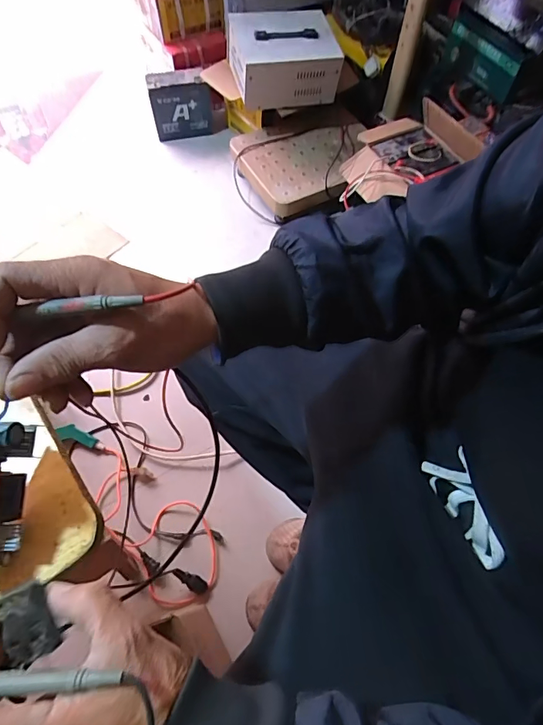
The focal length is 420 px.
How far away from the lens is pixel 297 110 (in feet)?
3.821

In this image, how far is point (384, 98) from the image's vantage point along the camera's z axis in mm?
1191

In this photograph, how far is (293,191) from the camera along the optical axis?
44.26 inches

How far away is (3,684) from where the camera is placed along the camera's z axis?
0.231 meters

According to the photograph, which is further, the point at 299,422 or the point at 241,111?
the point at 241,111

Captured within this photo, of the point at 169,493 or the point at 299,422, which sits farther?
the point at 169,493

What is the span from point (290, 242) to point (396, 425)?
228 millimetres

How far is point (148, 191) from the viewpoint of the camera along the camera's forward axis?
1246 mm

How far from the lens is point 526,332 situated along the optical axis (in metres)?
0.307

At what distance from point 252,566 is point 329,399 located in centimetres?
49.9

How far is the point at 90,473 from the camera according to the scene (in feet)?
2.803

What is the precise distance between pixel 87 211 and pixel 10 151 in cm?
30.9

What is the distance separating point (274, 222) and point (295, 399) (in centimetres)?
78.8

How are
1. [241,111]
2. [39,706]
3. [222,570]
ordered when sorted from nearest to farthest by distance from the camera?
1. [39,706]
2. [222,570]
3. [241,111]

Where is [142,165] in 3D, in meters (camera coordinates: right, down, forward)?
(-0.382, -0.592, 1.282)

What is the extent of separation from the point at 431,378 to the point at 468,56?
120.0 cm

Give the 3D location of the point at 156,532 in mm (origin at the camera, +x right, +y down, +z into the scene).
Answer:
(-213, 320, 816)

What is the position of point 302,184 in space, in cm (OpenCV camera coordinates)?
(8.8, -47.7, 112.5)

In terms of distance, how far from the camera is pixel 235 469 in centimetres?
88.7

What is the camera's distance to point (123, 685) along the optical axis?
0.755 ft

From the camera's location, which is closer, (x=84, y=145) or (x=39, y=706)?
(x=39, y=706)

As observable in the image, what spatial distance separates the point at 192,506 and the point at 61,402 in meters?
0.605

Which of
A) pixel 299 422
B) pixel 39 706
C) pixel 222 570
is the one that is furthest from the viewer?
pixel 222 570
